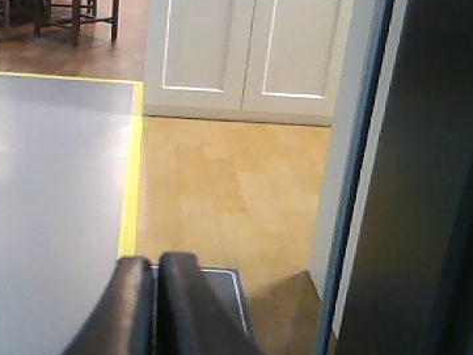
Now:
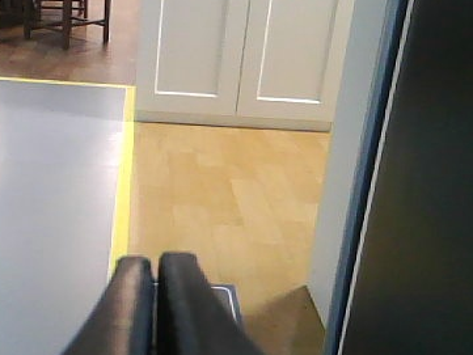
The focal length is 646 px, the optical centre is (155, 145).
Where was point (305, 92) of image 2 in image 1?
[309, 87]
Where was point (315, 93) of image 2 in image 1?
[318, 88]
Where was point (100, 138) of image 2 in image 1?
[108, 131]
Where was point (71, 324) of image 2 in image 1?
[82, 303]
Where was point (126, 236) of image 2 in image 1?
[134, 224]
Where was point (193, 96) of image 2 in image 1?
[199, 91]
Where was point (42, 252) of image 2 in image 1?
[54, 237]
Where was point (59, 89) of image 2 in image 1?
[69, 85]
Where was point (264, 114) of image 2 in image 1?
[268, 109]
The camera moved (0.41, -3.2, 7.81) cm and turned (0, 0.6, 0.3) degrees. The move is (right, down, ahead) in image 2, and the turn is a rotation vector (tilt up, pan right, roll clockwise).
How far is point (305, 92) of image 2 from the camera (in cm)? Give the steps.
In image 1: (309, 87)
Lens distortion: small
Without the rotation = (309, 87) rotated by (0, -0.6, -0.3) degrees = (302, 86)
Shift in y = 86 − 92 = -6 px, too small to triangulate
Estimated depth ≈ 309.2 cm
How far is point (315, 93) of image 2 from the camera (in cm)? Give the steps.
In image 1: (318, 88)
Lens distortion: small
Without the rotation = (318, 88) rotated by (0, -0.6, -0.3) degrees = (311, 87)
Shift in y = 87 − 93 = -6 px, too small to triangulate
Estimated depth ≈ 309.6 cm
